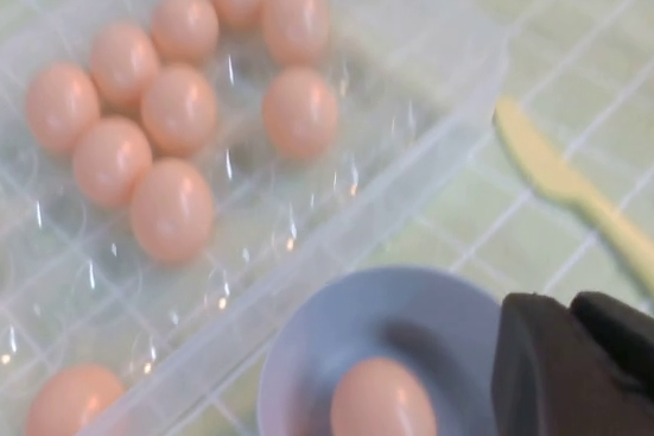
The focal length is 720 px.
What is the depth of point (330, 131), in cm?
40.4
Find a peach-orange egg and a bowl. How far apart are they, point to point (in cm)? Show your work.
Peach-orange egg: pixel (112, 153), depth ~ 39.0 cm
Bowl: pixel (423, 318), depth ~ 33.7 cm
Gap across the image ~ 17.7 cm
Depth gap = 39.0 - 33.7 = 5.3 cm
Distance = sqrt(gap across the image**2 + depth gap**2) = sqrt(17.7**2 + 5.3**2) = 18.5 cm
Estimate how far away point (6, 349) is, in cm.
37.9
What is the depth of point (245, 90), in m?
0.464
